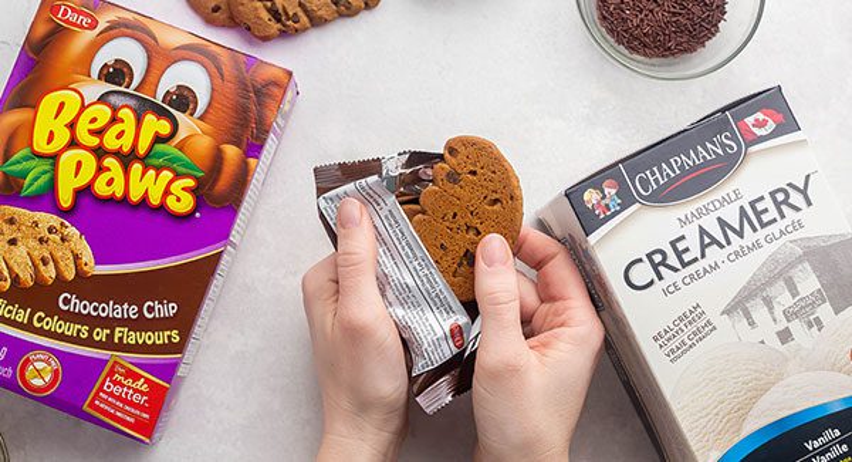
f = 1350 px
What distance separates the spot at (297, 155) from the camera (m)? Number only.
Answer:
0.802
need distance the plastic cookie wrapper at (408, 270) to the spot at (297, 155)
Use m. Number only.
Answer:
0.153
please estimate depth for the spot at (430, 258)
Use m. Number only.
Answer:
0.684
